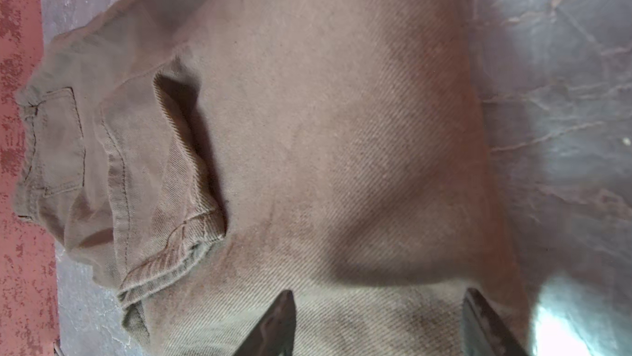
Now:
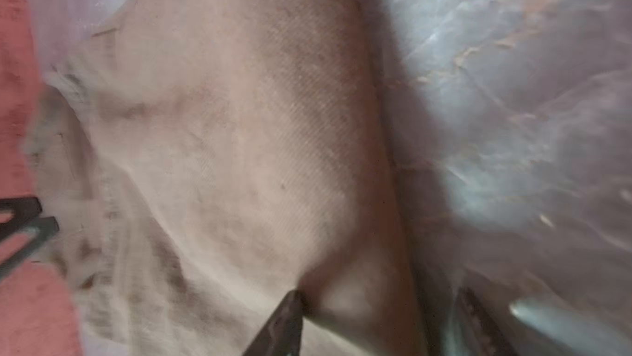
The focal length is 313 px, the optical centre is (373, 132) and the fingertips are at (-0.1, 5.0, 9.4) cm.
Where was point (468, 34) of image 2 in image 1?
out of view
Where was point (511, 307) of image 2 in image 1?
[584, 223]
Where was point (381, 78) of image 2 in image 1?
[469, 19]
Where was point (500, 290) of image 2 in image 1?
[575, 208]
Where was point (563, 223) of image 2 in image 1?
out of view
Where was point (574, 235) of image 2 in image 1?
out of view
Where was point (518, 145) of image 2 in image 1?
[607, 76]
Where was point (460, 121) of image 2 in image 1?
[550, 57]
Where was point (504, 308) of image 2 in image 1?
[577, 224]
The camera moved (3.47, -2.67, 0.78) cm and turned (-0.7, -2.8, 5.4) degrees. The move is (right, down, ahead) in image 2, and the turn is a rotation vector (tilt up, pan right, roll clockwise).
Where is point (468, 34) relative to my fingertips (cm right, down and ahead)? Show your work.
Same point in image 1: out of view, so can't triangulate
Depth ≈ 8.7 cm
Right of the camera = (x - centre x) × depth / focal length = (468 - 373) × 8.7 / 313 = 2.6 cm
Down from the camera = (y - centre y) × depth / focal length = (34 - 132) × 8.7 / 313 = -2.7 cm
From the fingertips = (right, down, depth) - fingertips = (2.6, -2.7, 8.7) - (-0.1, 5.0, 9.4) = (2.7, -7.7, -0.7) cm
Between the fingers? no
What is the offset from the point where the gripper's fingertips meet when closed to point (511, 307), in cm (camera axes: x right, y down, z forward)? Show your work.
Same point in image 1: (584, 223)
Lens distortion: small
Without the rotation = (584, 223) rotated by (0.7, 2.8, -5.4) degrees = (614, 200)
Disparity in y = 200 - 307 = -107 px
Pixels from centre = 200 - 132 = 68 px
Depth = (focal length × move down - pixels from centre × move ahead) / disparity = (313 × (-2.67) - 68 × 0.78) / (-107) = (-835.71 - 53.04) / (-107) = -888.75 / (-107) = 8.3 cm
Right of the camera ≈ 3.7 cm
Down from the camera ≈ 4.4 cm
From the fingertips = (right, down, depth) - fingertips = (3.7, 4.4, 8.3) - (-0.1, 5.0, 9.4) = (3.8, -0.6, -1.1) cm
Between the fingers? maybe
